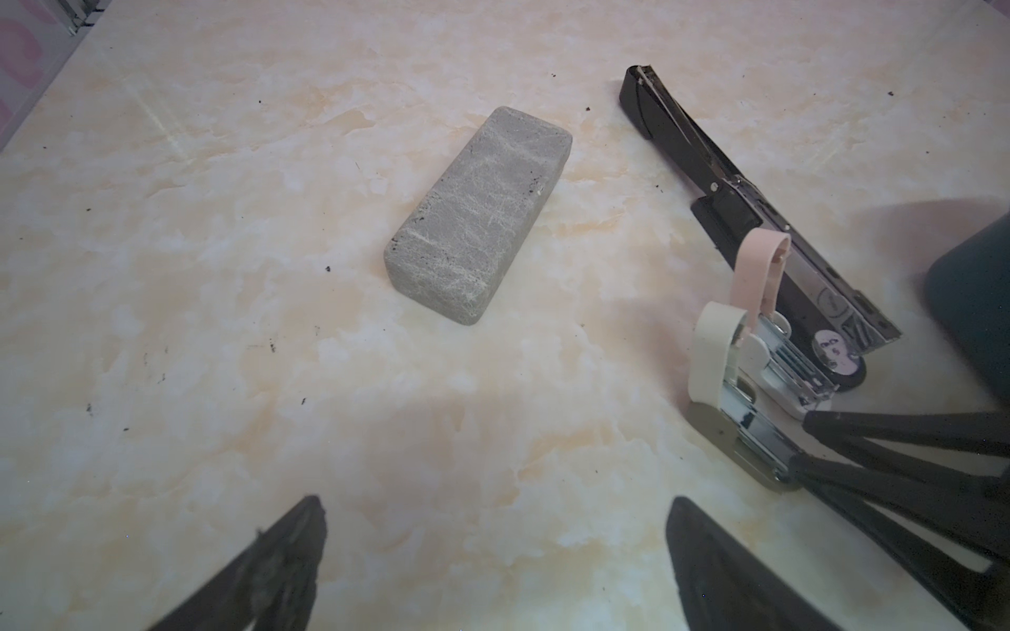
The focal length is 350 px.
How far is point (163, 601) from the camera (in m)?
0.16
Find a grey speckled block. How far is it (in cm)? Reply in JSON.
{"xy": [454, 246], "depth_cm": 21.2}
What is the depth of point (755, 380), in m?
0.22
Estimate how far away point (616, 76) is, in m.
0.36
